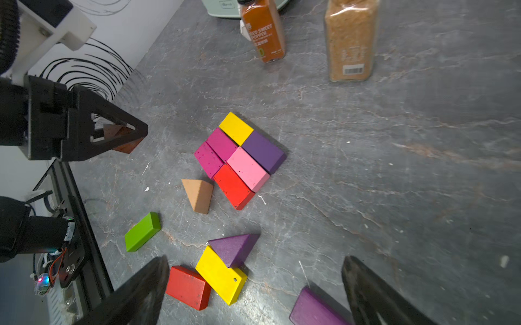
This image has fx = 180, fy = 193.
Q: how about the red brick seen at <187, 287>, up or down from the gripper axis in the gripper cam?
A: down
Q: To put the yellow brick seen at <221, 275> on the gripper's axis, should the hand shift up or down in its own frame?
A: down
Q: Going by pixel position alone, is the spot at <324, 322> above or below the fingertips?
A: below
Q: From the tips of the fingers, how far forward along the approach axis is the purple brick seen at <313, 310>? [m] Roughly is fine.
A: 0.03 meters
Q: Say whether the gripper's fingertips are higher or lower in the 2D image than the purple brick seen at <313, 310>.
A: higher
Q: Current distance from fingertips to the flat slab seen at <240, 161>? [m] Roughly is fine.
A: 0.17 meters
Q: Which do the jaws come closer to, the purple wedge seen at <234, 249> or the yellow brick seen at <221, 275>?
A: the purple wedge
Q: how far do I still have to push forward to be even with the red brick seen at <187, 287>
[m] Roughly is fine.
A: 0.07 meters
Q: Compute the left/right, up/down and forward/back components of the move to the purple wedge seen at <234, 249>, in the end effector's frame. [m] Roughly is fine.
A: left by 0.02 meters, down by 0.08 meters, forward by 0.08 meters
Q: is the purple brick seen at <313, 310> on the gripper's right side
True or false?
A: true
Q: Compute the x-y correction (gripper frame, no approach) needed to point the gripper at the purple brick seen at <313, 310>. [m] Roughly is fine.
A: right by 0.05 meters, down by 0.10 meters
